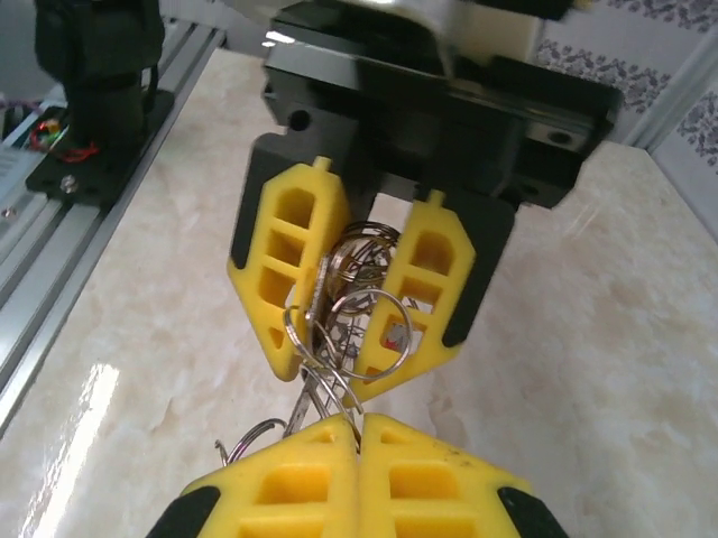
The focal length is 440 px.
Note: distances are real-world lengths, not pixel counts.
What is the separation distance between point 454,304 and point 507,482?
5.2cm

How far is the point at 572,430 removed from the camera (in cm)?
34.3

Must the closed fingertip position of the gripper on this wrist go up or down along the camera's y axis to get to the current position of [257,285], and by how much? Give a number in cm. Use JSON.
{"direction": "up", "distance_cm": 3.2}

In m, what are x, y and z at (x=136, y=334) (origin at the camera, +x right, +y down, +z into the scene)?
(-0.157, 0.043, 0.310)

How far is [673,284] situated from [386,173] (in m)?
0.50

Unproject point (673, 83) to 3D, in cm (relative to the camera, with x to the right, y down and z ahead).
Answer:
(51.2, -31.0, 71.1)

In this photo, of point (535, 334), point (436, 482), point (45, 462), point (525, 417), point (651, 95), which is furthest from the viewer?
point (651, 95)

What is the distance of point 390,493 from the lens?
65 millimetres

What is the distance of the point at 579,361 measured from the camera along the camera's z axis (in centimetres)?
39.1

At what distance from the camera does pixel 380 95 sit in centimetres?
11.2

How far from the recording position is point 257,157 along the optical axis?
4.61 inches

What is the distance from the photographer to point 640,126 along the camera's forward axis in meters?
0.77

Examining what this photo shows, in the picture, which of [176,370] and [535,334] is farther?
[535,334]

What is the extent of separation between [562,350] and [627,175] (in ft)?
1.33

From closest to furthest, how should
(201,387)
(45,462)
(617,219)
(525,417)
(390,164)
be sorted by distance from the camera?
(390,164), (45,462), (201,387), (525,417), (617,219)

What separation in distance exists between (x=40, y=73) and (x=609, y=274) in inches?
26.52

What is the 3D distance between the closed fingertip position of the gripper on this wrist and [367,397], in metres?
0.03

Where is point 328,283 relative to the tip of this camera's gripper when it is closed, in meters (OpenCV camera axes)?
(-0.009, -0.033, 0.029)

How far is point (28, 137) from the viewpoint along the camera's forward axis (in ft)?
1.35

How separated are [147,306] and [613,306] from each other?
0.44m

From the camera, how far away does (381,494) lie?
0.06 metres

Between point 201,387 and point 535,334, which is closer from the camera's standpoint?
point 201,387

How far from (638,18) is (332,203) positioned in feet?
2.51

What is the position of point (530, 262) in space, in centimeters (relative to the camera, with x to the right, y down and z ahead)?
(18.1, -1.2, 46.7)

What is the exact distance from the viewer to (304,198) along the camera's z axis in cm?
12.0

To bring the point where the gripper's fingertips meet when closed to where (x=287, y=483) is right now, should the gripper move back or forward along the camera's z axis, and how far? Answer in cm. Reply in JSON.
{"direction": "back", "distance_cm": 2.2}

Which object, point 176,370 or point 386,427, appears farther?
point 176,370
